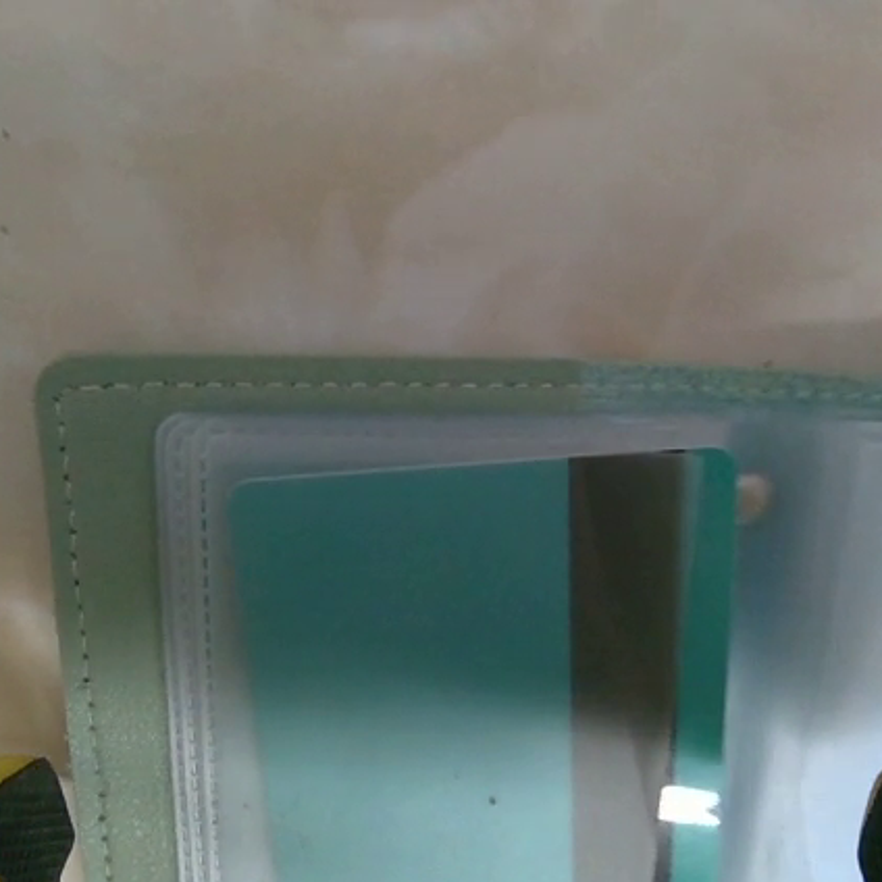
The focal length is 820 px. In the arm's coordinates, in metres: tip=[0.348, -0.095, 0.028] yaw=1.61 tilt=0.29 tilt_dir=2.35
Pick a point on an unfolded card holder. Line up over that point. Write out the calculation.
Unfolded card holder: pixel (92, 625)
Spot straight below the gripper: (454, 784)
Error right in the picture ~ -0.040 m
Error up in the picture ~ 0.019 m
Picture right, in the arm's axes = (cos(yaw), sin(yaw)) = (cos(1.61), sin(1.61)) = (-0.039, 0.999)
Picture up, in the arm's axes = (-sin(yaw), cos(yaw)) = (-0.999, -0.039)
Move = error right * picture right + error up * picture up = -0.040 * (-0.039, 0.999) + 0.019 * (-0.999, -0.039) = (-0.017, -0.041) m
Goal = tip + move = (0.348, -0.095) + (-0.017, -0.041) = (0.331, -0.136) m
Distance to move = sqrt((-0.017)**2 + (-0.041)**2) = 0.044 m
Lined up already (within 0.02 m)? 0.044 >= 0.02, so no
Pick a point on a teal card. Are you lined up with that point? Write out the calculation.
Teal card: pixel (406, 729)
Spot straight below the gripper: (454, 784)
Error right in the picture ~ -0.006 m
Error up in the picture ~ 0.007 m
Picture right, in the arm's axes = (cos(yaw), sin(yaw)) = (cos(1.61), sin(1.61)) = (-0.039, 0.999)
Picture up, in the arm's axes = (-sin(yaw), cos(yaw)) = (-0.999, -0.039)
Move = error right * picture right + error up * picture up = -0.006 * (-0.039, 0.999) + 0.007 * (-0.999, -0.039) = (-0.007, -0.006) m
Goal = tip + move = (0.348, -0.095) + (-0.007, -0.006) = (0.341, -0.101) m
Distance to move = sqrt((-0.007)**2 + (-0.006)**2) = 0.009 m
Lined up (within 0.02 m)? 0.009 < 0.02, so yes
